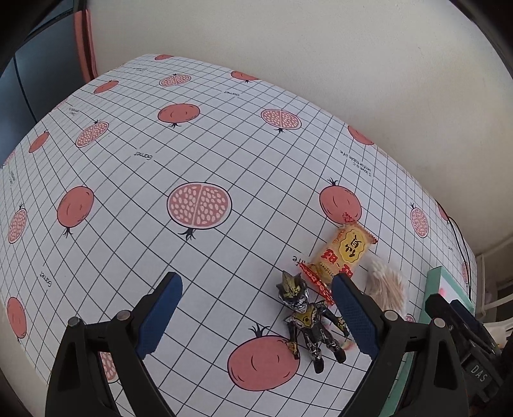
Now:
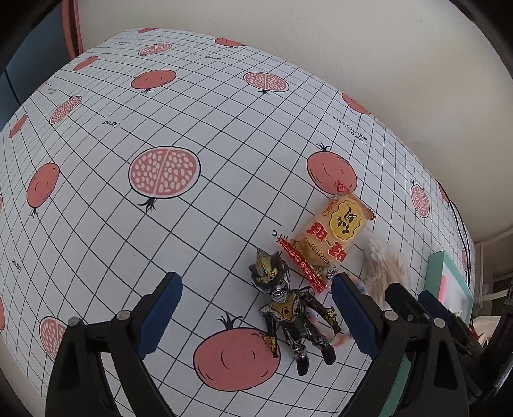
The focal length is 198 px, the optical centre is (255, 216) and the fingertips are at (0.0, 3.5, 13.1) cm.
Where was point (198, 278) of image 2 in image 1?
[233, 296]
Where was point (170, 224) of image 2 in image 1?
[208, 251]
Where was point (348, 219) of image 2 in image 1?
[354, 245]
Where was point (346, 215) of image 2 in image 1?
[352, 242]
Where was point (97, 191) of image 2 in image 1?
[137, 219]
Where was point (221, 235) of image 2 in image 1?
[251, 261]
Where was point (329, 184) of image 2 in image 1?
[338, 216]
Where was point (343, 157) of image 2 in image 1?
[349, 189]
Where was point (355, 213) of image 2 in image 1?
[360, 239]
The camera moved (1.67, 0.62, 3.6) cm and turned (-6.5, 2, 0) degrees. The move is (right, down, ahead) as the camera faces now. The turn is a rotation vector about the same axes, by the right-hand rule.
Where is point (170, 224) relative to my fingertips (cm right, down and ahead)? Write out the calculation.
Match in image 1: (208, 251)
Lens distortion: too large to triangulate
Estimated depth ≈ 14.6 cm
Right of the camera ≈ -6.8 cm
Down from the camera ≈ 0.6 cm
From the fingertips = (right, down, depth) - fingertips = (-6.8, 0.6, 14.6) - (0.0, 3.5, 13.1) = (-6.8, -2.9, 1.5) cm
Between the fingers? no
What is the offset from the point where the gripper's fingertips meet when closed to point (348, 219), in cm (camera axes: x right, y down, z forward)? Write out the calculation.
Match in image 1: (354, 245)
Lens distortion: too large to triangulate
Estimated depth ≈ 15.5 cm
Right of the camera ≈ 7.8 cm
Down from the camera ≈ 0.2 cm
From the fingertips = (right, down, depth) - fingertips = (7.8, 0.2, 15.5) - (0.0, 3.5, 13.1) = (7.8, -3.3, 2.4) cm
Between the fingers? no
